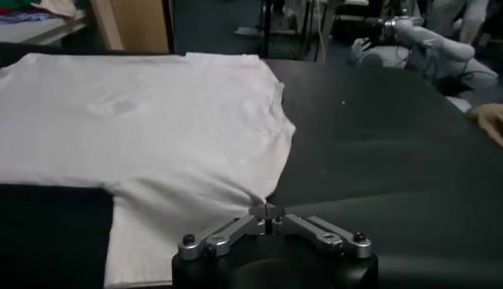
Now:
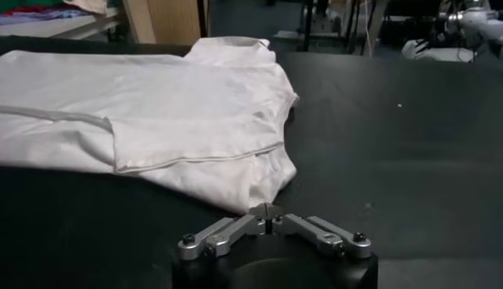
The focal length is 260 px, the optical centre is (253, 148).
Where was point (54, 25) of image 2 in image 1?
[27, 28]
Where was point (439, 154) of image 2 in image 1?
[367, 136]
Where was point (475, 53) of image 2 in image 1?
[409, 51]
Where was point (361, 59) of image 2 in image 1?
[314, 65]
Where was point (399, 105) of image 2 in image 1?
[342, 102]
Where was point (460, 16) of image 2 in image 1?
[393, 23]
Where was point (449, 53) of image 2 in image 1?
[390, 51]
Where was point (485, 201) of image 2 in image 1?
[391, 163]
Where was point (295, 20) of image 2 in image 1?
[254, 17]
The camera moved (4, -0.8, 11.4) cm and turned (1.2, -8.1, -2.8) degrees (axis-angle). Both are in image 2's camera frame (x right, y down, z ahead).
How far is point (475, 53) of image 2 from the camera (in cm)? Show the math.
Match in image 1: (409, 51)
Lens distortion: small
Corrected for the turn = (409, 51) rotated by (-1.2, 8.1, 2.8) degrees = (468, 57)
Disparity in x = 468 - 475 = -7 px, too small to triangulate
Depth by eye ~ 217.7 cm
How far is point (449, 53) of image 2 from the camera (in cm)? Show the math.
Match in image 1: (390, 51)
Lens distortion: small
Corrected for the turn = (390, 51) rotated by (-1.2, 8.1, 2.8) degrees = (445, 57)
Disparity in x = 445 - 449 = -4 px, too small to triangulate
Depth by eye ~ 215.8 cm
